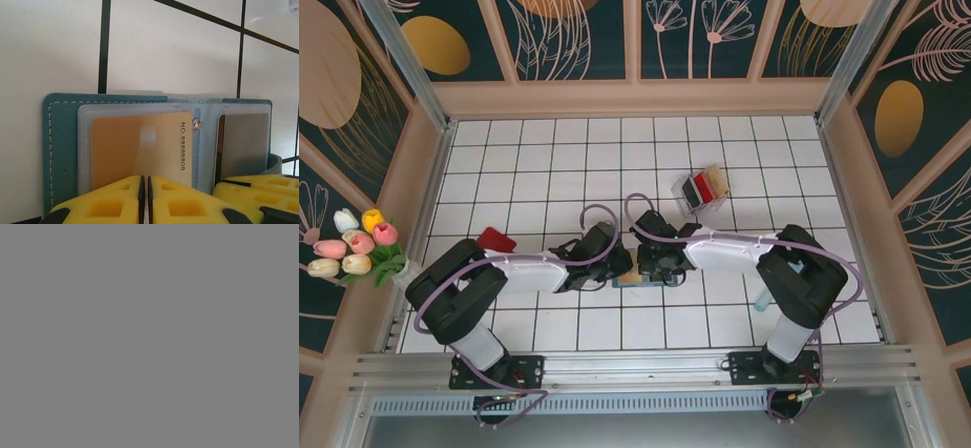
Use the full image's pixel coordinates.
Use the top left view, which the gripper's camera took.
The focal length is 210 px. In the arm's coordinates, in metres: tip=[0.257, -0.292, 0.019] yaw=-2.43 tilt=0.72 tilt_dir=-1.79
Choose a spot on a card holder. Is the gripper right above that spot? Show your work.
Card holder: at (60, 156)
Spot straight below the gripper: (132, 177)
Gap right in the picture ≈ -0.033 m
Gap up in the picture ≈ 0.017 m
Picture right, in the arm's axes = (cos(yaw), sin(yaw)) = (cos(-2.43), sin(-2.43)) = (-0.757, -0.653)
Picture up, in the arm's axes = (-sin(yaw), cos(yaw)) = (0.653, -0.757)
Move = gap right · picture right + gap up · picture up = -0.033 · (-0.757, -0.653) + 0.017 · (0.653, -0.757) = (0.036, 0.009) m
Goal = tip + move = (0.257, -0.292) + (0.036, 0.009) = (0.293, -0.283) m
Length of the move = √(0.036² + 0.009²) = 0.037 m
Lined up (within 0.02 m)? 0.037 ≥ 0.02, so no
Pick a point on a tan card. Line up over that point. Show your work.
Tan card: at (134, 149)
Spot straight below the gripper: (132, 177)
Gap right in the picture ≈ -0.003 m
Gap up in the picture ≈ 0.015 m
Picture right, in the arm's axes = (cos(yaw), sin(yaw)) = (cos(-2.43), sin(-2.43)) = (-0.757, -0.653)
Picture up, in the arm's axes = (-sin(yaw), cos(yaw)) = (0.653, -0.757)
Move = gap right · picture right + gap up · picture up = -0.003 · (-0.757, -0.653) + 0.015 · (0.653, -0.757) = (0.012, -0.009) m
Goal = tip + move = (0.257, -0.292) + (0.012, -0.009) = (0.269, -0.301) m
Length of the move = √(0.012² + (-0.009)²) = 0.015 m
Lined up before the move (within 0.02 m)? 0.015 < 0.02, so yes
